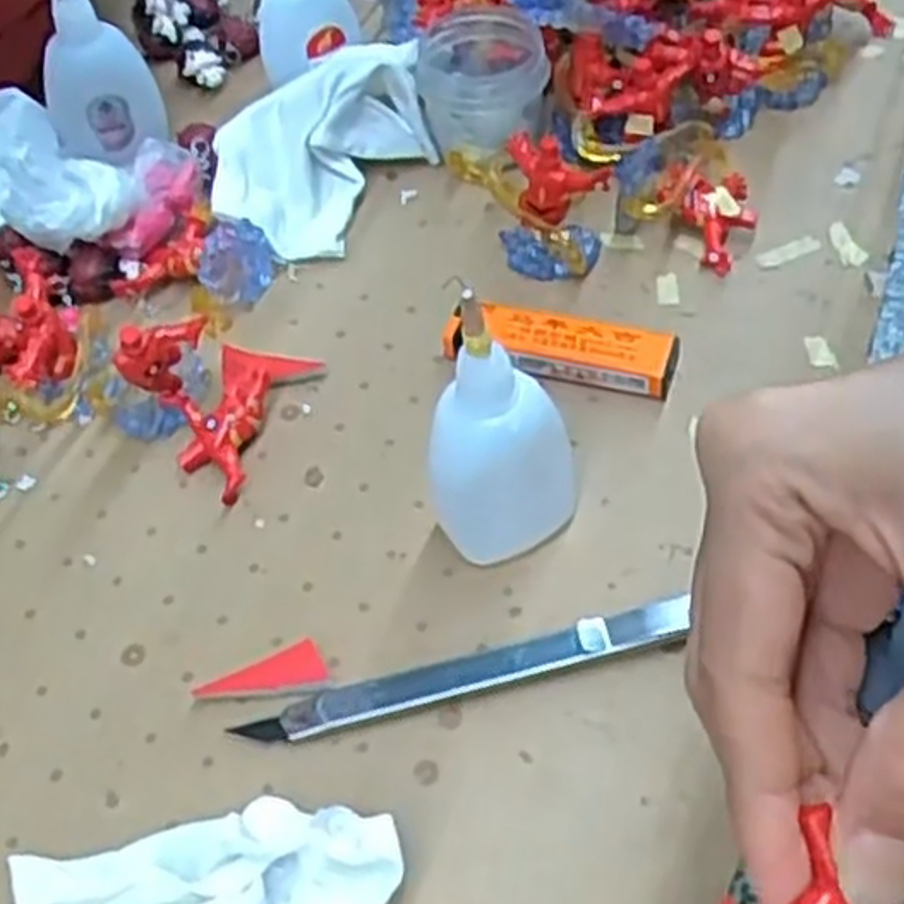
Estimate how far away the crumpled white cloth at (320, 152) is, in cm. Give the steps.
Opposite edges: (214, 151), (437, 151)
Actual span ≈ 9.3 cm
Span in the image = 437 - 214 = 223 px
Focal length ≈ 1180 px
Depth = focal length · actual span / span in the image = 1180 · 9.3 / 223 = 49.2 cm
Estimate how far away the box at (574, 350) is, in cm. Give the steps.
Opposite edges: (445, 325), (674, 368)
Actual span ≈ 8.2 cm
Span in the image = √((674 - 445)² + (368 - 325)²) = 233 px
Depth = focal length · actual span / span in the image = 1180 · 8.2 / 233 = 41.5 cm
